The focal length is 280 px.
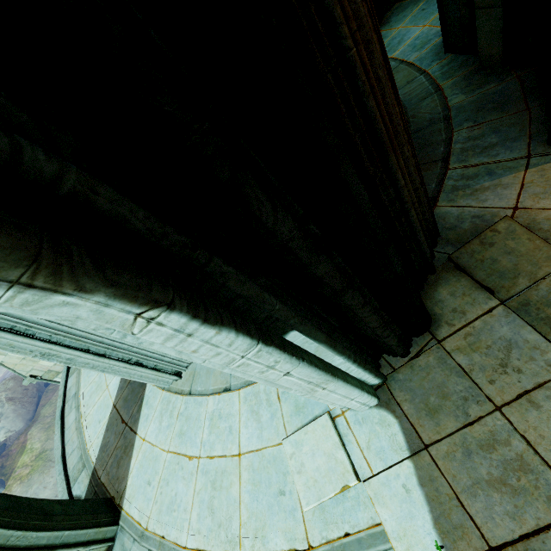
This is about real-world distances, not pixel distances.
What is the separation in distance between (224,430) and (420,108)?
6761mm

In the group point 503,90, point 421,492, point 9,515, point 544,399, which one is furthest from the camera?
point 503,90

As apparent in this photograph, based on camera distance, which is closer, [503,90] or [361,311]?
[361,311]

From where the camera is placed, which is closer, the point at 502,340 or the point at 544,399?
the point at 544,399

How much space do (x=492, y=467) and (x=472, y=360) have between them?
38.0 inches

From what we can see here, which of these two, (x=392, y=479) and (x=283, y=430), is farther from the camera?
(x=283, y=430)

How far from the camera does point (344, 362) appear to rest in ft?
8.96

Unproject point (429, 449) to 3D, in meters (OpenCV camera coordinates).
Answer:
(1.59, 1.80, 2.85)

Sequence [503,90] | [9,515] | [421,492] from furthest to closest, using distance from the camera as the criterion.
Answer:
[503,90] → [9,515] → [421,492]

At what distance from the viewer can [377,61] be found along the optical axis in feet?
6.75

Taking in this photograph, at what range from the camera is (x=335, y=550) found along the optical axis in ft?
9.61

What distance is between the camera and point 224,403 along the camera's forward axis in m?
4.69

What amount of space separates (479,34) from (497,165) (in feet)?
8.26

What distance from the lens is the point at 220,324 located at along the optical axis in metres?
1.49

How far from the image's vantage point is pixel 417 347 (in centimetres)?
338

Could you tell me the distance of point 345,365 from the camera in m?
2.78

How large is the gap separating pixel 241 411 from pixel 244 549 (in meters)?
1.60

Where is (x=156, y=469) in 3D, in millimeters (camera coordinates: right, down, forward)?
(-2113, 3441, 4883)

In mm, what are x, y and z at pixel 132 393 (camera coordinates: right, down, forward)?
(-3311, 2734, 6363)

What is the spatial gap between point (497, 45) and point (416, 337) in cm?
488

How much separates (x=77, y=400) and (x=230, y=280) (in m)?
8.87

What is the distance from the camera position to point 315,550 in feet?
9.93

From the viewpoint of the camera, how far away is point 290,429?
12.5ft
